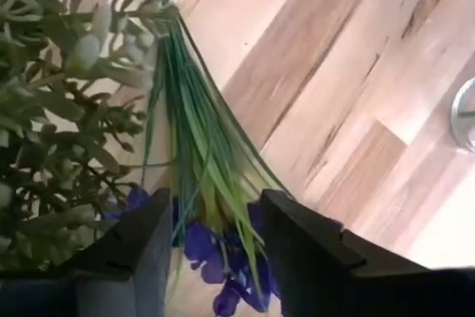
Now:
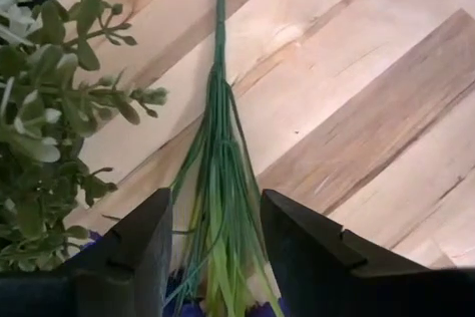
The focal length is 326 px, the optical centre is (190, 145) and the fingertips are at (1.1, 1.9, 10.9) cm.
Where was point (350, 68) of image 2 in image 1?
out of view
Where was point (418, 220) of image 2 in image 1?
[354, 97]
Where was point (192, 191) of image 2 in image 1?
[166, 122]
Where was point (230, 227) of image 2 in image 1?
[215, 140]
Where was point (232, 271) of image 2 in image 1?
[228, 179]
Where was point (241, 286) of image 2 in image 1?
[237, 189]
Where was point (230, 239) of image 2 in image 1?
[218, 152]
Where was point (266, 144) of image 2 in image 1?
[221, 59]
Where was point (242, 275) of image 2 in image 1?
[236, 178]
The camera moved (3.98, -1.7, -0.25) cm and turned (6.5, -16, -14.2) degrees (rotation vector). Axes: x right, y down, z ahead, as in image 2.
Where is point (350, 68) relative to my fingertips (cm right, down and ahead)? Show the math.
In image 1: out of view, so can't triangulate
Estimated depth: about 19.4 cm
Right of the camera = (x - centre x) * depth / focal length = (350 - 190) * 19.4 / 326 = 9.5 cm
Down from the camera = (y - centre y) * depth / focal length = (68 - 145) * 19.4 / 326 = -4.6 cm
From the fingertips = (right, down, depth) - fingertips = (9.5, -4.6, 19.4) - (1.1, 1.9, 10.9) = (8.4, -6.5, 8.5) cm
If I closed now, would that point be between the fingertips? no
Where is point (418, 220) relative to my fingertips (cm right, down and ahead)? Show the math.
In image 1: (354, 97)
Lens distortion: small
With the camera's turn undone = (354, 97) rotated by (-6.5, 16, 14.2) degrees = (493, 191)
Disparity in x = 493 - 418 = 75 px
Pixels from centre = 493 - 190 = 303 px
Depth = (focal length * move right - pixels from centre * move ahead) / disparity = (326 * 3.98 - 303 * (-0.25)) / 75 = (1297.48 - (-75.75)) / 75 = 1373.23 / 75 = 18.3 cm
Right of the camera = (x - centre x) * depth / focal length = (418 - 190) * 18.3 / 326 = 12.8 cm
Down from the camera = (y - centre y) * depth / focal length = (220 - 145) * 18.3 / 326 = 4.2 cm
From the fingertips = (right, down, depth) - fingertips = (12.8, 4.2, 18.3) - (1.1, 1.9, 10.9) = (11.7, 2.3, 7.4) cm
If I closed now, would that point be between the fingertips? no
